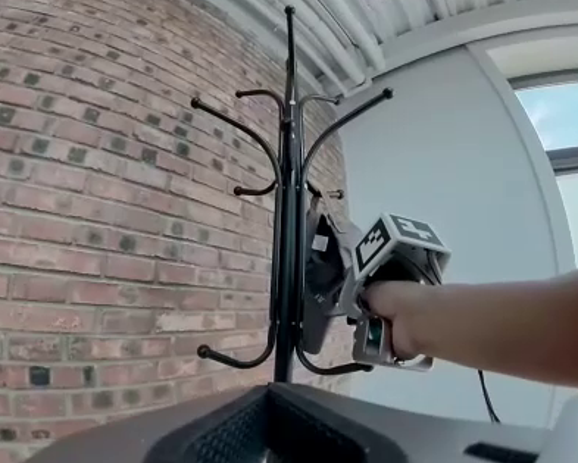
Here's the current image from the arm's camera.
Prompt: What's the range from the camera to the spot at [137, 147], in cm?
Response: Roughly 48.9cm

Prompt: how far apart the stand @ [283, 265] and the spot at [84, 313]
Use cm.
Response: Roughly 41.3cm

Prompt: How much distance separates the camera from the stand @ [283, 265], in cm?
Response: Roughly 36.8cm

